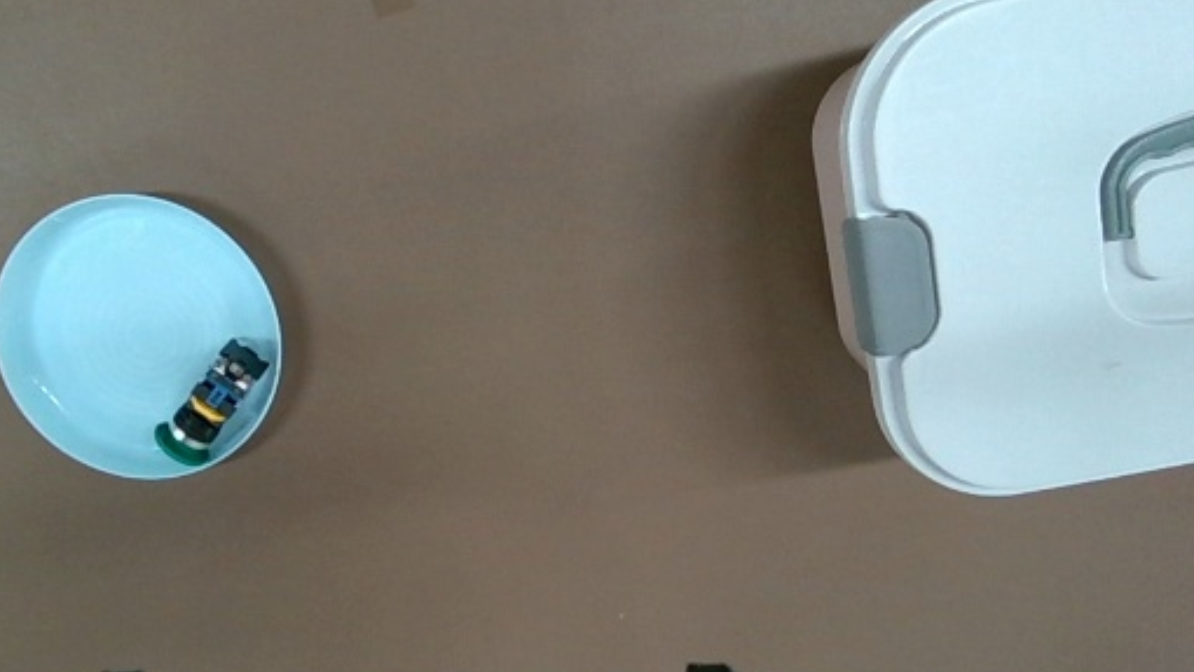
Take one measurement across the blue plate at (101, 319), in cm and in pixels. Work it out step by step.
True size ≈ 18.4 cm
Opposite edges: (136, 195), (136, 478)
Apparent size = 478 - 195 = 283 px
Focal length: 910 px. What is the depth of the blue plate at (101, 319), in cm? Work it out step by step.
Depth = focal length * true size / apparent size = 910 * 18.4 / 283 = 59.2 cm
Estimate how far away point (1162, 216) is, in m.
0.397
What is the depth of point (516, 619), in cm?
62.7
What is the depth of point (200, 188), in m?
0.564
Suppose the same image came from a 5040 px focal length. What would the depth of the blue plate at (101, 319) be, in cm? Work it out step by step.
Depth = focal length * true size / apparent size = 5040 * 18.4 / 283 = 327.7 cm
